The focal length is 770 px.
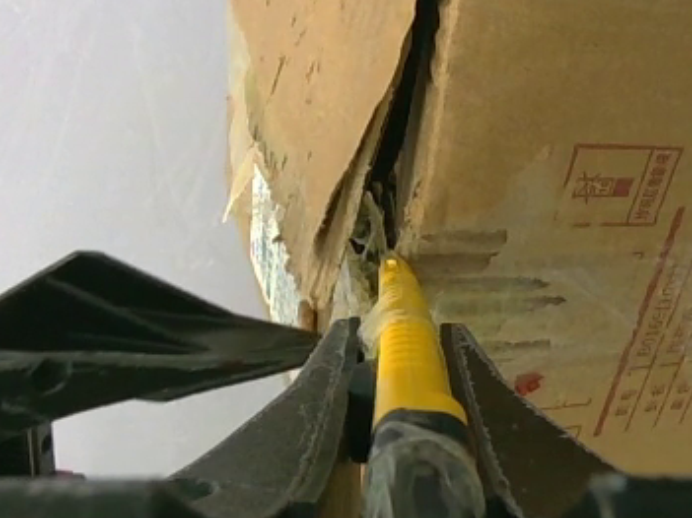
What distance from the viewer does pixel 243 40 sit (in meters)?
0.320

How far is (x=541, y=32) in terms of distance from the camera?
0.501 feet

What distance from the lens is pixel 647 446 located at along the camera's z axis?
23.5cm

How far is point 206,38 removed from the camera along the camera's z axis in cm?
82.0

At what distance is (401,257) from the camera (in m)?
0.175

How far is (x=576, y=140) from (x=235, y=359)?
0.359 feet

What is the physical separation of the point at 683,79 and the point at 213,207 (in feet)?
2.214

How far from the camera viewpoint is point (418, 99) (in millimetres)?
164

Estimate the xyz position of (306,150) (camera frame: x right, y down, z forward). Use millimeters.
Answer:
(-11, -31, 222)

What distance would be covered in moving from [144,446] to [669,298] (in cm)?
65.0

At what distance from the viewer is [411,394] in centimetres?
9.7

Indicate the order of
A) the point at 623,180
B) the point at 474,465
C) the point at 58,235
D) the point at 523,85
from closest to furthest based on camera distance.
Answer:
the point at 474,465, the point at 523,85, the point at 623,180, the point at 58,235

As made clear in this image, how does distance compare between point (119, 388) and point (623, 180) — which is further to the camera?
point (119, 388)

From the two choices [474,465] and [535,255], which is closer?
[474,465]

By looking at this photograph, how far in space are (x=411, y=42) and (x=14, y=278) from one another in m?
0.680

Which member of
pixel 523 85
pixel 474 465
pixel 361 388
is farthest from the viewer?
pixel 523 85

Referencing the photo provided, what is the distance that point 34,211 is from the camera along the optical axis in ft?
2.504

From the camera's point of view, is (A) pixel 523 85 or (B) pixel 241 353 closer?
(A) pixel 523 85

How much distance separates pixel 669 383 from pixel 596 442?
1.11 inches

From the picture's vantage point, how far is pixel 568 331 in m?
0.199

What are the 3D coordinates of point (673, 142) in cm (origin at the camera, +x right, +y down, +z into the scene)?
(7.8, -2.8, 17.6)

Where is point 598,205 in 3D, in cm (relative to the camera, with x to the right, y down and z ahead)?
(6.1, -1.3, 18.0)

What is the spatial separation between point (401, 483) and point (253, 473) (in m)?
0.015
